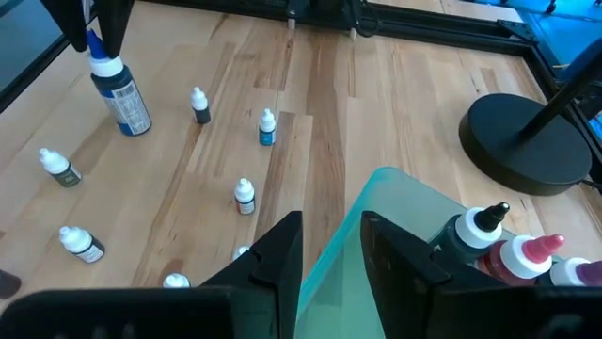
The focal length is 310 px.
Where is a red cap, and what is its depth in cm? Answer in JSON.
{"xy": [540, 248], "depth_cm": 19.7}
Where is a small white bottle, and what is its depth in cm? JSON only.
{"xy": [76, 238], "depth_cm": 24.1}
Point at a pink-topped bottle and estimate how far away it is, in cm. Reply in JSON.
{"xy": [517, 260], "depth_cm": 21.0}
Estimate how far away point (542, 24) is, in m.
2.493
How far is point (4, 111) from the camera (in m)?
0.353
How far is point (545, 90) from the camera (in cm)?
48.0
